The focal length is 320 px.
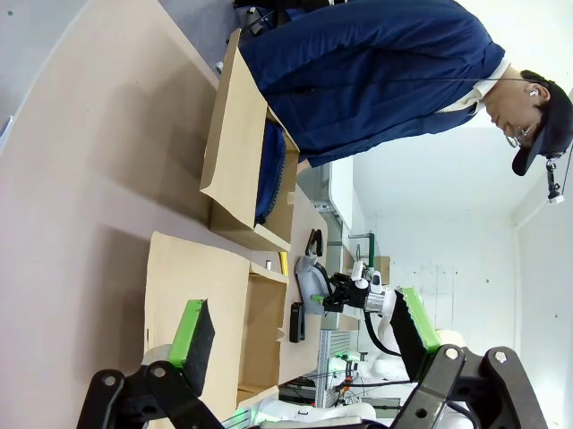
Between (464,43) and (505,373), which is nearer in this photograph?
(505,373)

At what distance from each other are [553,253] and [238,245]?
320.8 centimetres

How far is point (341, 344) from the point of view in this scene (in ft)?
7.865

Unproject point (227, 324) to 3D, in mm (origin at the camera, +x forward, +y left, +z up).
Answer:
(438, 83, -149)

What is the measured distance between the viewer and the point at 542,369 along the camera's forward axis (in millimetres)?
2181

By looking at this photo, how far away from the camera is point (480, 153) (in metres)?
2.628

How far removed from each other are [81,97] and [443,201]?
3.653 metres

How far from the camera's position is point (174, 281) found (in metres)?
0.355

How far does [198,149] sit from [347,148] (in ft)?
1.399

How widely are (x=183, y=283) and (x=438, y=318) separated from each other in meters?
3.452

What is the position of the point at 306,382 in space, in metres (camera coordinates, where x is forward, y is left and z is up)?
(2.363, -0.161, -1.297)

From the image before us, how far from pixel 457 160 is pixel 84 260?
3.163 meters

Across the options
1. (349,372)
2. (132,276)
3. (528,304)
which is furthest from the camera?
(528,304)

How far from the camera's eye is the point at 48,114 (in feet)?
0.860

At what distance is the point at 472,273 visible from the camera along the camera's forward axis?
317.1 centimetres

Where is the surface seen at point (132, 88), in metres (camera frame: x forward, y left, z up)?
(0.374, 0.205, 0.175)

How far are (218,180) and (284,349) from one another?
2.098 feet

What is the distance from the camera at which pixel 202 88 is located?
1.726 ft

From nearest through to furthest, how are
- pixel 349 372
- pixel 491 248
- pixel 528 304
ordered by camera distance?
1. pixel 349 372
2. pixel 528 304
3. pixel 491 248

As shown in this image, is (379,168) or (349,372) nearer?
(349,372)

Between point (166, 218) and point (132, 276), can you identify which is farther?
point (166, 218)

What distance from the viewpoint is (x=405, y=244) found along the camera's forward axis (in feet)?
11.759

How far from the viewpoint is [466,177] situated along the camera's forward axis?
9.650ft
